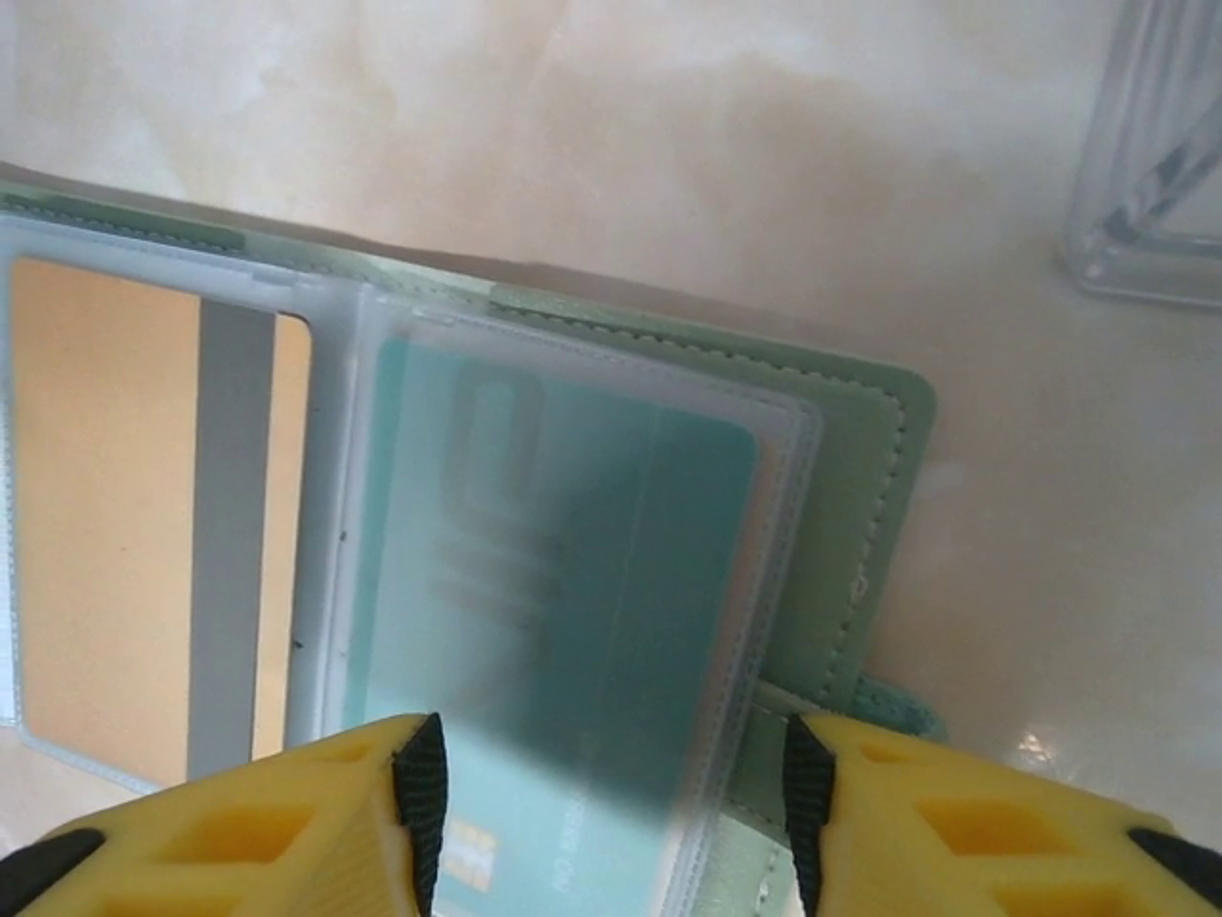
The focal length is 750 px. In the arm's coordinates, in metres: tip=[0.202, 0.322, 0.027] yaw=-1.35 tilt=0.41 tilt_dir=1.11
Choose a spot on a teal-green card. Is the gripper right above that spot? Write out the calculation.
Teal-green card: pixel (554, 575)
Spot straight below the gripper: (638, 711)
Offset right in the picture ≈ -0.013 m
Offset up in the picture ≈ 0.017 m
Picture right, in the arm's axes = (cos(yaw), sin(yaw)) = (cos(-1.35), sin(-1.35)) = (0.219, -0.976)
Picture up, in the arm's axes = (-sin(yaw), cos(yaw)) = (0.976, 0.219)
Move = offset right * picture right + offset up * picture up = -0.013 * (0.219, -0.976) + 0.017 * (0.976, 0.219) = (0.014, 0.016) m
New position = tip + move = (0.202, 0.322) + (0.014, 0.016) = (0.216, 0.338) m
Distance to move = sqrt(0.014^2 + 0.016^2) = 0.021 m
Lined up (within 0.02 m)? 0.021 >= 0.02, so no
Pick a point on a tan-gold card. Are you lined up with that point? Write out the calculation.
Tan-gold card: pixel (115, 497)
Spot straight below the gripper: (638, 711)
Offset right in the picture ≈ -0.088 m
Offset up in the picture ≈ 0.024 m
Picture right, in the arm's axes = (cos(yaw), sin(yaw)) = (cos(-1.35), sin(-1.35)) = (0.219, -0.976)
Picture up, in the arm's axes = (-sin(yaw), cos(yaw)) = (0.976, 0.219)
Move = offset right * picture right + offset up * picture up = -0.088 * (0.219, -0.976) + 0.024 * (0.976, 0.219) = (0.004, 0.091) m
New position = tip + move = (0.202, 0.322) + (0.004, 0.091) = (0.206, 0.413) m
Distance to move = sqrt(0.004^2 + 0.091^2) = 0.091 m
Lined up (within 0.02 m)? 0.091 >= 0.02, so no
